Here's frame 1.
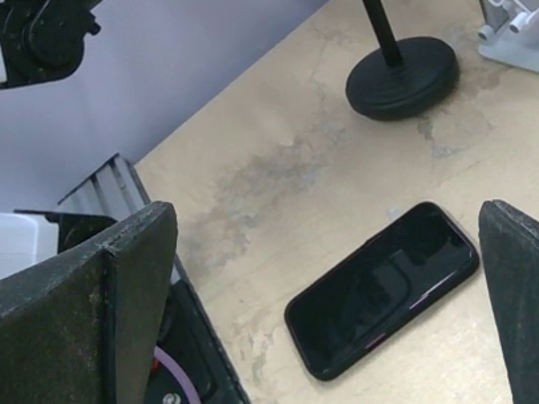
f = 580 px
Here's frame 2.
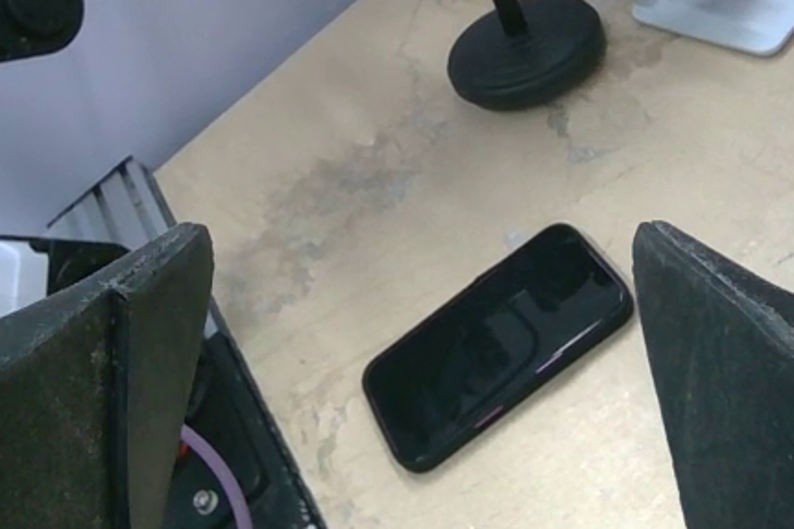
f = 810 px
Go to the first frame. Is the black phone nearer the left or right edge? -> right
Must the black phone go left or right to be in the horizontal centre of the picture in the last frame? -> left
